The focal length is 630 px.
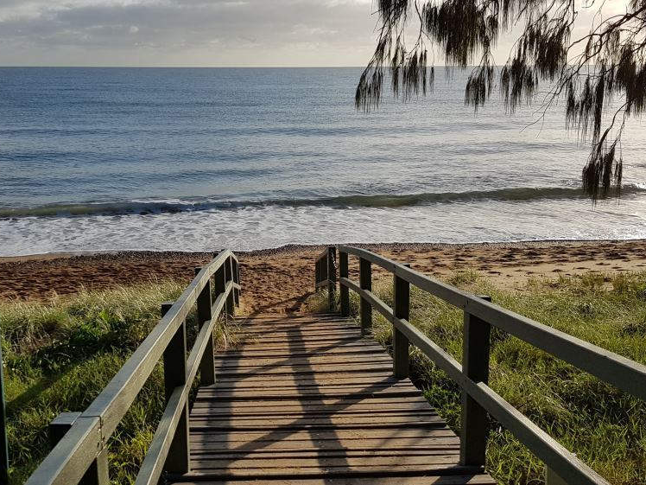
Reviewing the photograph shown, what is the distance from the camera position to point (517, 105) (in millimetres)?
5598

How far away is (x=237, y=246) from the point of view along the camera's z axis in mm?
18048

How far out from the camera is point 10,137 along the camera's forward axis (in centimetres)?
4415

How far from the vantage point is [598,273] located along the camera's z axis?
40.5ft

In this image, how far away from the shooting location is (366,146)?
4125 centimetres

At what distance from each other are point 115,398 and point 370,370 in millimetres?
3386

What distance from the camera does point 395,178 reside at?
29.9 metres

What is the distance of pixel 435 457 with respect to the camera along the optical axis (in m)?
3.42

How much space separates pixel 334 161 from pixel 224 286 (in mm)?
29451

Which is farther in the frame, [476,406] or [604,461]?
[604,461]

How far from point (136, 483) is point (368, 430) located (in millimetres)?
1797

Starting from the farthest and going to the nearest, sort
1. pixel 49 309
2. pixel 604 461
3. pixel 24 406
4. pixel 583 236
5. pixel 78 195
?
pixel 78 195 → pixel 583 236 → pixel 49 309 → pixel 24 406 → pixel 604 461

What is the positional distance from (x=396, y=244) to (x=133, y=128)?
37.3 meters

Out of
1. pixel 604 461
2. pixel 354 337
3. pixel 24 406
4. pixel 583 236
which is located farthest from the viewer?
pixel 583 236

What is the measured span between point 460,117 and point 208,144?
96.3 ft

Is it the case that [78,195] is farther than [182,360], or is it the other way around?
[78,195]

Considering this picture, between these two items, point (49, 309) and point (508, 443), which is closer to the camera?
point (508, 443)

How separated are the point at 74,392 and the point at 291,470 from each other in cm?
270

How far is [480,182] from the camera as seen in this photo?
2901cm

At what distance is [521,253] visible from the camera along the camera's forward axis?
54.1 ft

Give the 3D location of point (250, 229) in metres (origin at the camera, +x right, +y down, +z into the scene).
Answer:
(-2.32, -0.42, 20.22)

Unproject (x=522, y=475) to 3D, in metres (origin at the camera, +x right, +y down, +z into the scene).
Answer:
(1.14, 1.34, 3.72)

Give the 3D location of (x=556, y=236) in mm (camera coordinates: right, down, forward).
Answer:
(6935, -180, 19369)
